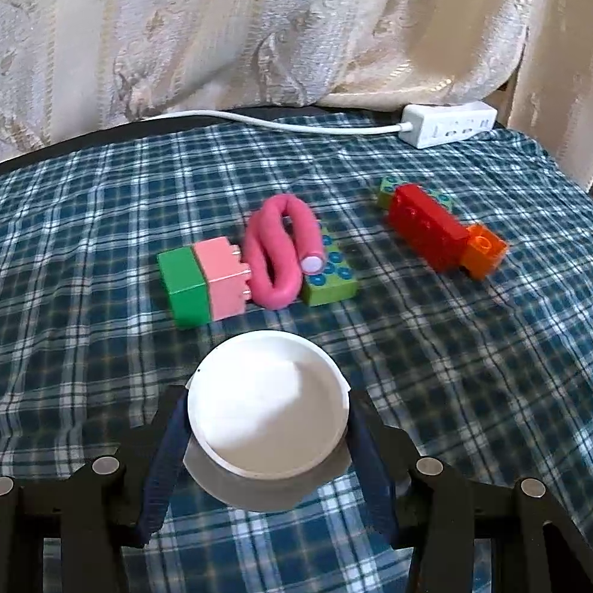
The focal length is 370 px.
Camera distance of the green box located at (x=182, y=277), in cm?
Approximately 18.2cm.
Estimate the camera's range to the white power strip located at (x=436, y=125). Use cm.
I'd estimate 35.1cm.
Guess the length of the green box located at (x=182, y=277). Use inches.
It's about 1.7in long.
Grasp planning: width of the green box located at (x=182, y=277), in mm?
Probably around 19mm.
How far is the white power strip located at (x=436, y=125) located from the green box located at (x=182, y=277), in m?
Around 0.340m.
